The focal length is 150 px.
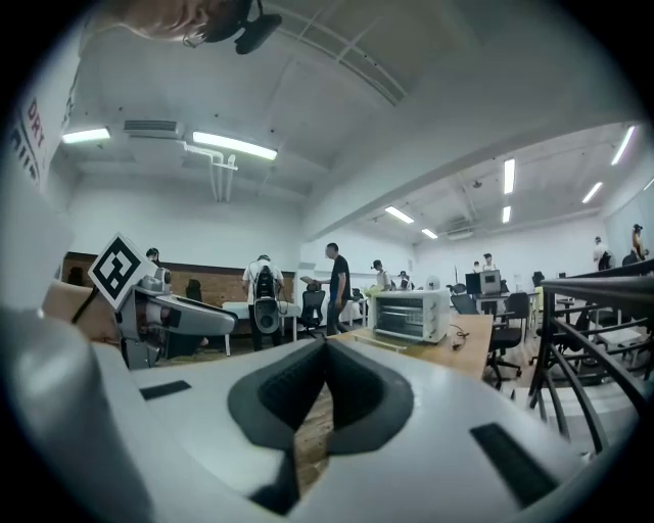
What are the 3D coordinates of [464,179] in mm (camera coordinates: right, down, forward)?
(3245, -1983, 2764)

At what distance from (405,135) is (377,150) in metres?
0.44

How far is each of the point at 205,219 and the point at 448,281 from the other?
746.6 cm

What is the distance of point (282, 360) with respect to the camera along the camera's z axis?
0.07 metres

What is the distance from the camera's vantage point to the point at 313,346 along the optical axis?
95 millimetres

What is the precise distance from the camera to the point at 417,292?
2.409ft

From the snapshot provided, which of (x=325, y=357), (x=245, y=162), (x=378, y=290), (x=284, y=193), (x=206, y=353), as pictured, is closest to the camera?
(x=325, y=357)

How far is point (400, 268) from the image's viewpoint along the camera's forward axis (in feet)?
17.91

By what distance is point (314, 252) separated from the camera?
3.56 metres

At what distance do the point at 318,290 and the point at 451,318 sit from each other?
2.21 metres

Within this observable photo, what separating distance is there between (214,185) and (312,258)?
2.44 metres

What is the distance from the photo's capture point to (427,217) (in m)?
4.72

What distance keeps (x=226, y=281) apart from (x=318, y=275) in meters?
2.02

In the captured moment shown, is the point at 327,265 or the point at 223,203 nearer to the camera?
the point at 223,203

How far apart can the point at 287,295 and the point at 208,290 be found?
5.285 ft

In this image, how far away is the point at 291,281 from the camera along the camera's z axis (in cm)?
339.9

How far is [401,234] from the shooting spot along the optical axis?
5653 millimetres

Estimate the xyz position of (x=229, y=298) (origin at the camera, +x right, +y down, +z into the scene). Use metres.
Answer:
(-1.952, 0.733, 2.617)

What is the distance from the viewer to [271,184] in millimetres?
2926

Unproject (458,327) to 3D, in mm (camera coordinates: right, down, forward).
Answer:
(845, 441, 799)

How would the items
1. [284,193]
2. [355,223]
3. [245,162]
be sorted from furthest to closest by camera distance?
[355,223]
[284,193]
[245,162]

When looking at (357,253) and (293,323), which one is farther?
(357,253)

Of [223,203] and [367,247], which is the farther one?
[367,247]
